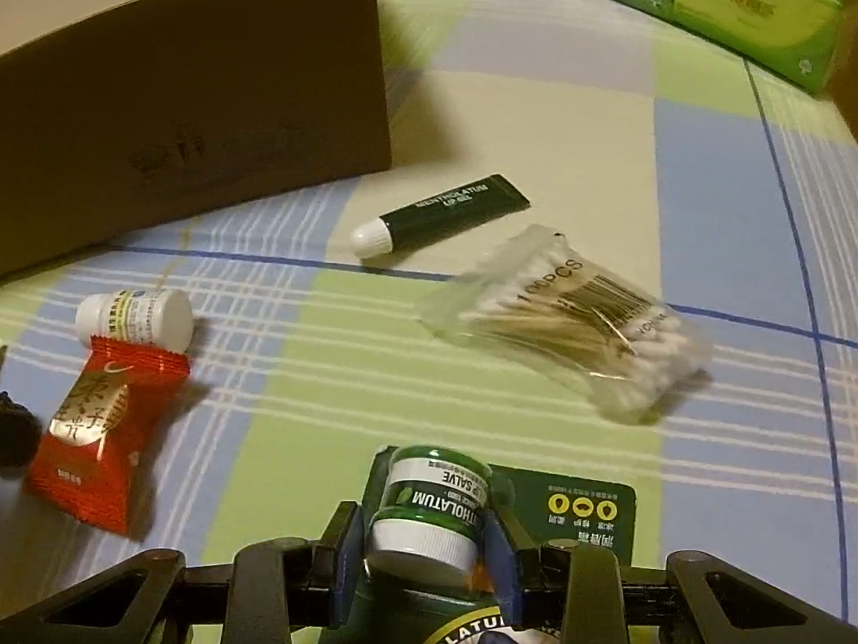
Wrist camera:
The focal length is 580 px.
Query: Let's figure out how wide the green salve jar is.
Result: 2.5cm
Query: Find which of the rounded table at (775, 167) and the green salve jar lies farther from the camera.
Result: The rounded table is deeper.
Query: How far are the rounded table and the green salve jar at (431, 509) from each other?
Result: ~28.4cm
